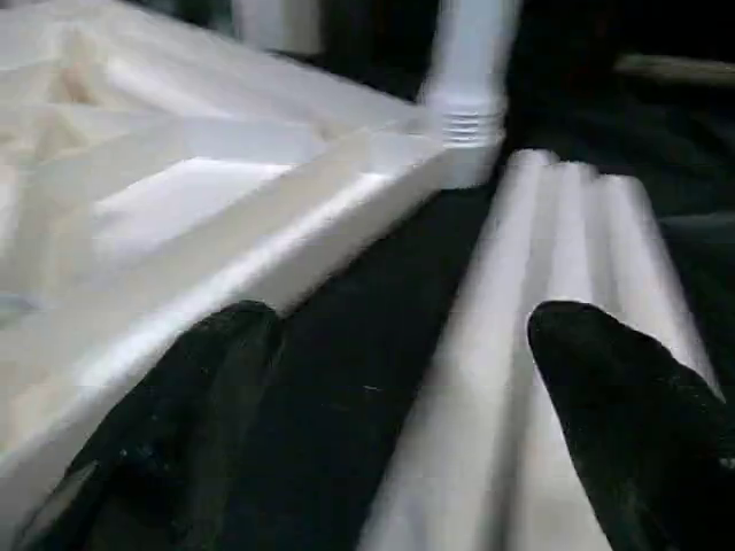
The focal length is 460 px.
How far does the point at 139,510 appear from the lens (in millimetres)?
54

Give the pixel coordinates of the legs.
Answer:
(571, 247)

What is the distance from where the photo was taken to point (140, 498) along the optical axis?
0.05 m

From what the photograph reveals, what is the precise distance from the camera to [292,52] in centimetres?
56.1

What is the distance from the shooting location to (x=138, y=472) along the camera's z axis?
0.177ft

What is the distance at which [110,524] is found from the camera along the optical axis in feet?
0.17
